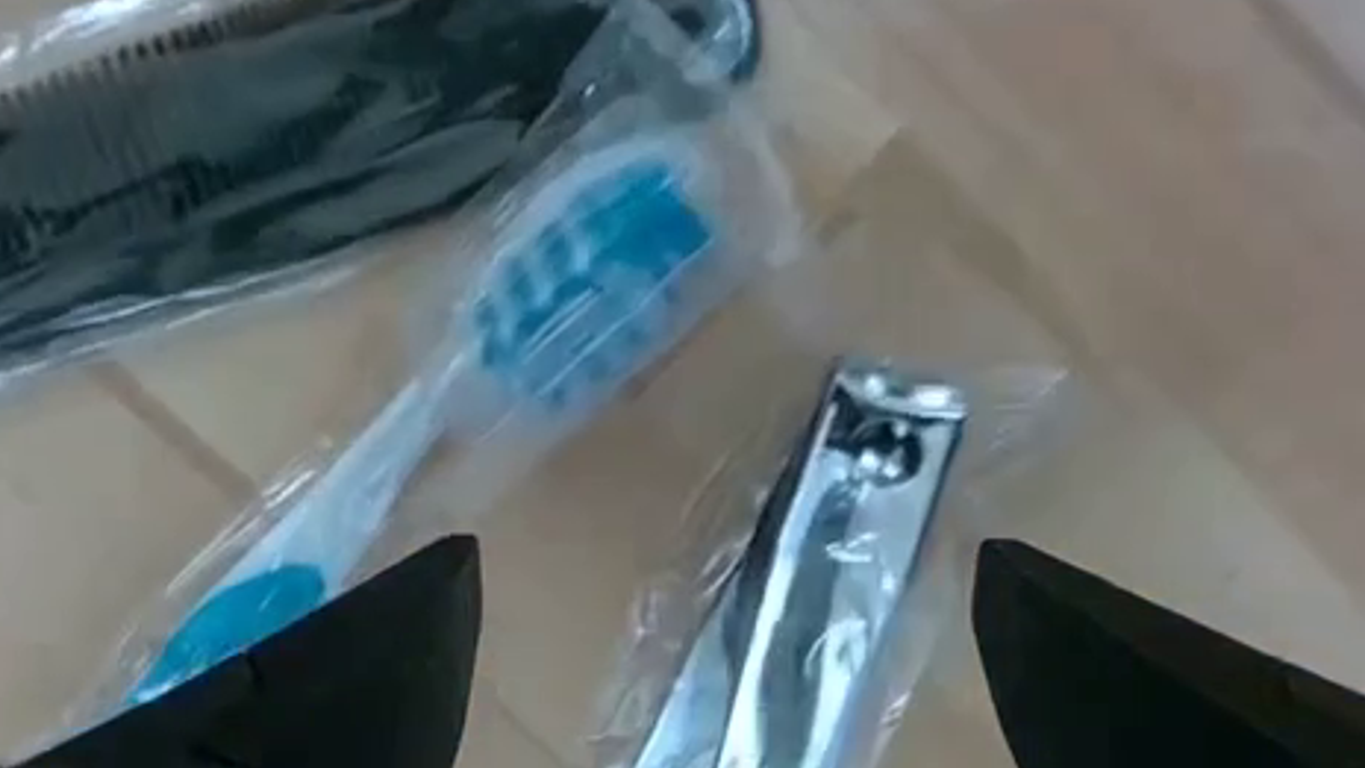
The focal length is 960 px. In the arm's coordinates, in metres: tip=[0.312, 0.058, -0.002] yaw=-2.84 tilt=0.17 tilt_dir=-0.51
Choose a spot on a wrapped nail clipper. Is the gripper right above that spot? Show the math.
Wrapped nail clipper: at (786, 660)
Spot straight below the gripper: (733, 541)
Offset right in the picture ≈ 0.007 m
Offset up in the picture ≈ -0.016 m
Picture right, in the arm's axes = (cos(yaw), sin(yaw)) = (cos(-2.84), sin(-2.84)) = (-0.955, -0.297)
Picture up, in the arm's axes = (-sin(yaw), cos(yaw)) = (0.297, -0.955)
Move = offset right * picture right + offset up * picture up = 0.007 * (-0.955, -0.297) + (-0.016) * (0.297, -0.955) = (-0.011, 0.013) m
Target = tip + move = (0.312, 0.058) + (-0.011, 0.013) = (0.301, 0.071) m
Distance to move = sqrt((-0.011)^2 + 0.013^2) = 0.017 m
Lined up (within 0.02 m)? 0.017 < 0.02, so yes
